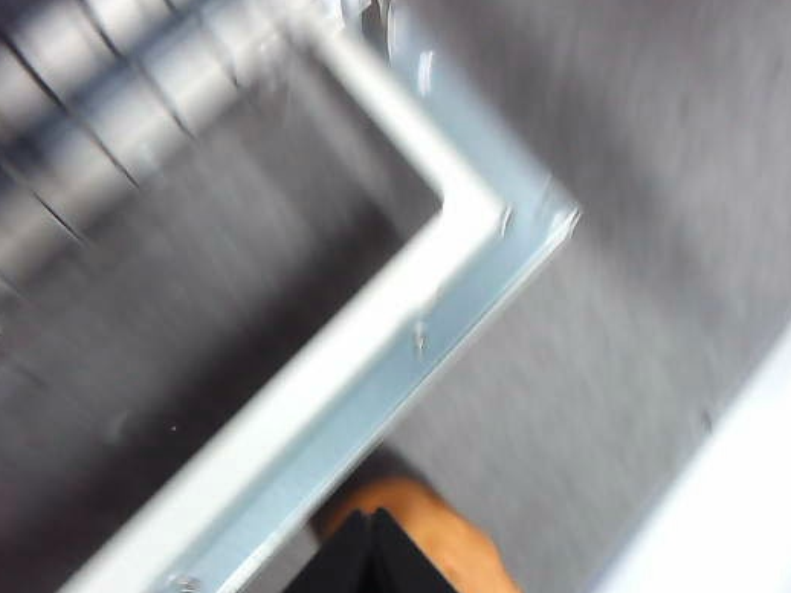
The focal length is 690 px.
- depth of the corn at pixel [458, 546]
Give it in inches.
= 11.0
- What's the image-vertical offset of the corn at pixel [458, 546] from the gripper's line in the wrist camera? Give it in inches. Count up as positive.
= -3.8
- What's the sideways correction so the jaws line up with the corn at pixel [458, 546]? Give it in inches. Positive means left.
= -1.4
